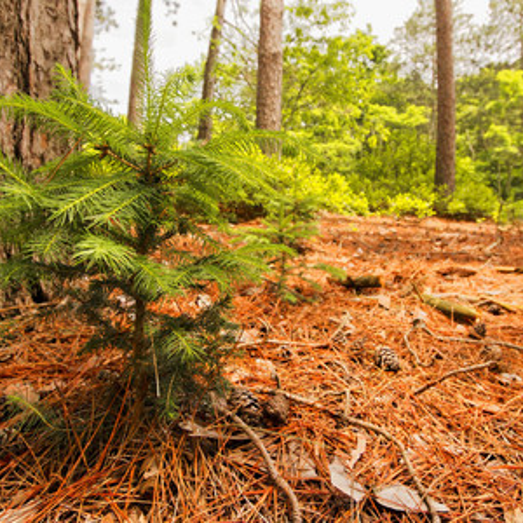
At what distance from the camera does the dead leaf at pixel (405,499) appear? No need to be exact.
33 centimeters
